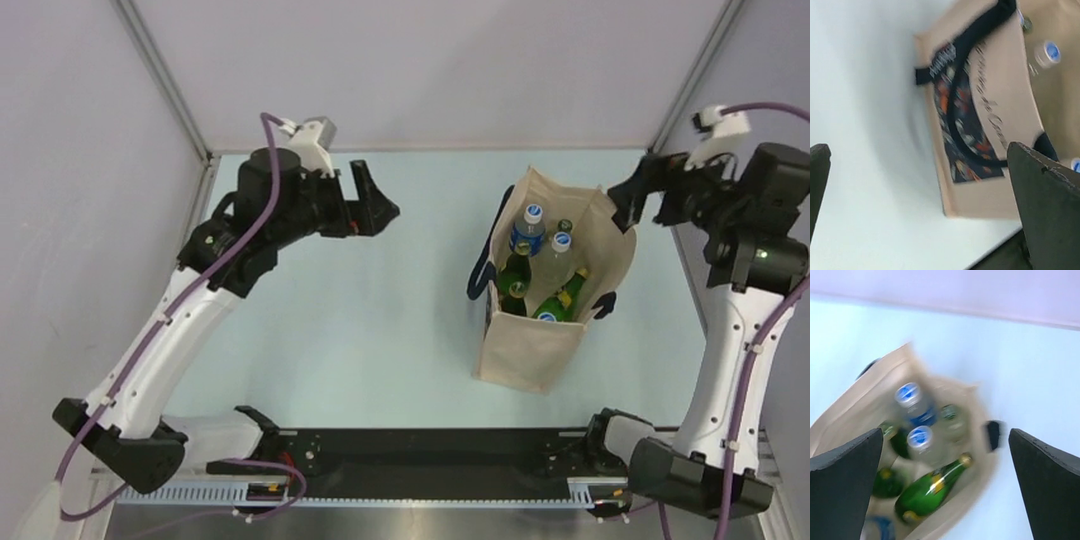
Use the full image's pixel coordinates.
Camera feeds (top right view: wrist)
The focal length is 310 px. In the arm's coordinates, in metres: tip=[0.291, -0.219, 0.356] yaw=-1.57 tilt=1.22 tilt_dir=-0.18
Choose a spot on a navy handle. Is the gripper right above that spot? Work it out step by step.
Navy handle: pixel (958, 69)
Going straight down, the gripper lands at: (818, 187)
Offset right in the picture: about 0.150 m
Offset up in the picture: about 0.151 m
Picture right, in the arm's axes = (cos(yaw), sin(yaw)) = (cos(-1.57), sin(-1.57)) = (0.001, -1.000)
Picture up, in the arm's axes = (-sin(yaw), cos(yaw)) = (1.000, 0.001)
Move = offset right * picture right + offset up * picture up = 0.150 * (0.001, -1.000) + 0.151 * (1.000, 0.001) = (0.151, -0.150) m
Goal = tip + move = (0.291, -0.219) + (0.151, -0.150) = (0.442, -0.369) m
Distance to move = sqrt(0.151^2 + (-0.150)^2) = 0.213 m
Lined up (within 0.02 m)? 0.213 >= 0.02, so no
